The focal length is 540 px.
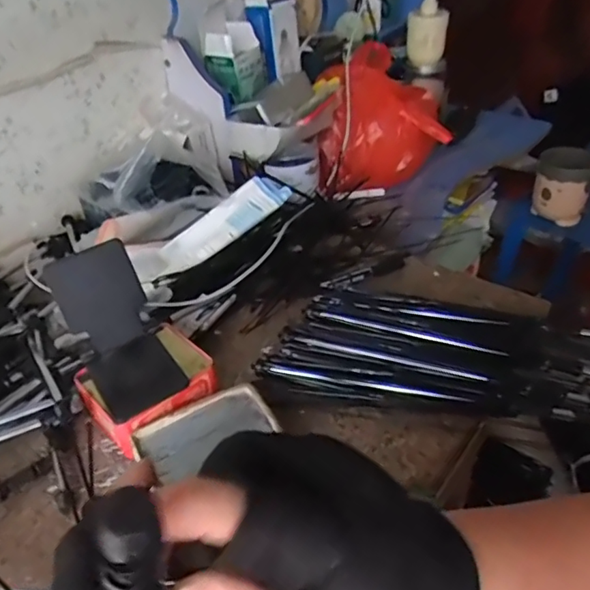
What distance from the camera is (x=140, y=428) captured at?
0.514 meters

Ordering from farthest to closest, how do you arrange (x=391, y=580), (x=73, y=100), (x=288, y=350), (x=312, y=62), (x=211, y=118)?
(x=312, y=62) → (x=211, y=118) → (x=73, y=100) → (x=288, y=350) → (x=391, y=580)

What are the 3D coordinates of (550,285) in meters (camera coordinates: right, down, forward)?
(0.682, -0.026, 1.483)

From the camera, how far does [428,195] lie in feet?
3.457

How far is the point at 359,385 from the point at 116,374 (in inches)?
9.87

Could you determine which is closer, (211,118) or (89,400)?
(89,400)

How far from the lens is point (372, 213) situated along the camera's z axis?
0.834 m

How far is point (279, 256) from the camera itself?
76.3 cm

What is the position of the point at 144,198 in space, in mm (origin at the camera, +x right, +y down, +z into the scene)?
(-212, -137, 751)

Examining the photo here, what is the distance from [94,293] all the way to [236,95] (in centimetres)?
51.8

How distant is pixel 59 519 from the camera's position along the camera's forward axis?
48.6 cm

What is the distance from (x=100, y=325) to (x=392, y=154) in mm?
625

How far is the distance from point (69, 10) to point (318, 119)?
1.365ft

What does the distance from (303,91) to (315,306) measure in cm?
37.5

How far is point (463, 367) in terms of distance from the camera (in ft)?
1.870

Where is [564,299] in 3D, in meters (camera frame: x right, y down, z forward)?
(0.723, 0.012, 1.490)

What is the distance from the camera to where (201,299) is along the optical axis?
2.245ft

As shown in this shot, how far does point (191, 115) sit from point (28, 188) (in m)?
0.285

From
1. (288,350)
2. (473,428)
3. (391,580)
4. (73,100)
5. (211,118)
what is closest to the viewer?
(391,580)

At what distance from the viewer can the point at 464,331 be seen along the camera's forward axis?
616 millimetres

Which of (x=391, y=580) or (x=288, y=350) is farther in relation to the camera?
(x=288, y=350)

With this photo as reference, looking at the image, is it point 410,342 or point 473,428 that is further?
point 410,342

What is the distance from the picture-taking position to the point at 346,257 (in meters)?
0.762
